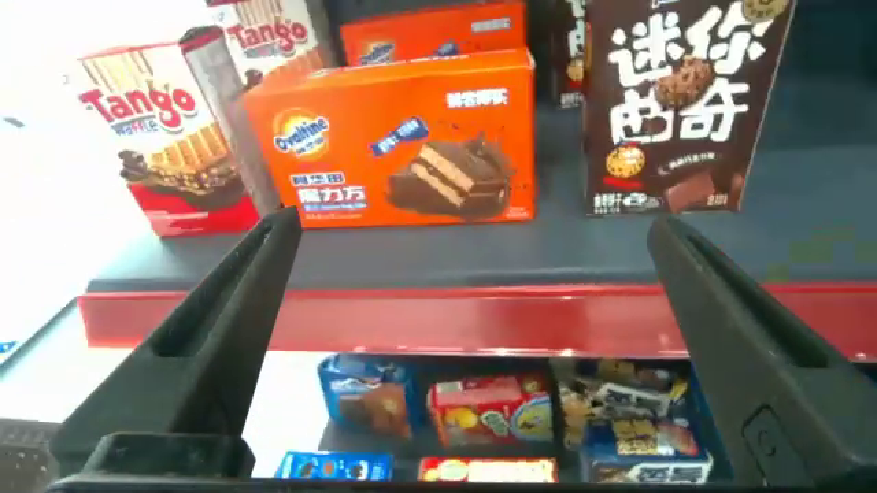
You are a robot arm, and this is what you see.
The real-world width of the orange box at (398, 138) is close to 10.0 centimeters.
